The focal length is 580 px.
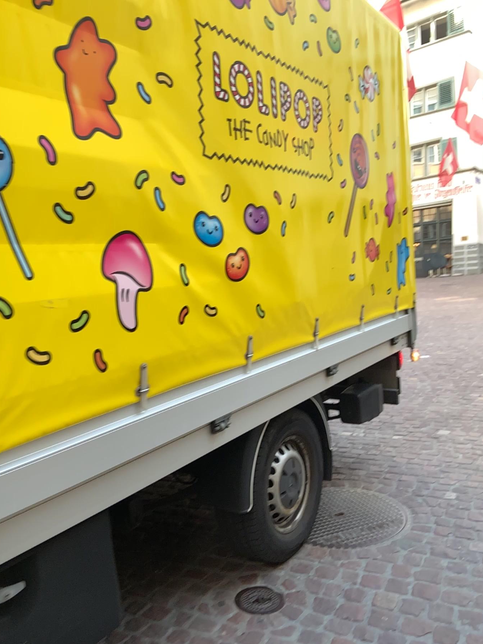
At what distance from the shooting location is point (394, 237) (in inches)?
145

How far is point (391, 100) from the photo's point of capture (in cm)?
354

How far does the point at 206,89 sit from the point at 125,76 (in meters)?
0.38

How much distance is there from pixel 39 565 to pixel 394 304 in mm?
2823

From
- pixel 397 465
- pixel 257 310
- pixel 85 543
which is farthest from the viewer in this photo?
pixel 397 465

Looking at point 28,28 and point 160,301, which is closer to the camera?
point 28,28

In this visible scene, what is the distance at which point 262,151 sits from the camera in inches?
88.1

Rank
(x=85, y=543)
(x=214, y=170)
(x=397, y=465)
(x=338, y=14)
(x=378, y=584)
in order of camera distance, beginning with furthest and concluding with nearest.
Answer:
1. (x=397, y=465)
2. (x=338, y=14)
3. (x=378, y=584)
4. (x=214, y=170)
5. (x=85, y=543)

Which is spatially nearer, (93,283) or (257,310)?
(93,283)

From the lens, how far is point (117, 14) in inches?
62.9

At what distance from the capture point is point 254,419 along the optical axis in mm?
2271

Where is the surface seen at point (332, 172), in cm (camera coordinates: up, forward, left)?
(73, 280, -45)

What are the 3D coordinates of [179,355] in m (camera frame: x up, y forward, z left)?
(-0.11, 1.83, 0.20)

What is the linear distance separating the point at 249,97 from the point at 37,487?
155 cm

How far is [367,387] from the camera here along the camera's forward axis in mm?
3548

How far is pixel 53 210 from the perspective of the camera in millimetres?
1411

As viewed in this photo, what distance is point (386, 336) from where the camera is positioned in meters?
3.59

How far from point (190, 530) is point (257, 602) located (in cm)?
71

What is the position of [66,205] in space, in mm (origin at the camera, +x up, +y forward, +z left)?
(295, 1443, 441)

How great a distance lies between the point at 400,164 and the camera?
3722 millimetres

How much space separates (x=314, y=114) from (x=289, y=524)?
1867mm

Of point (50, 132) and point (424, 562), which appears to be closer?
point (50, 132)

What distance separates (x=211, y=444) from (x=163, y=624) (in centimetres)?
77
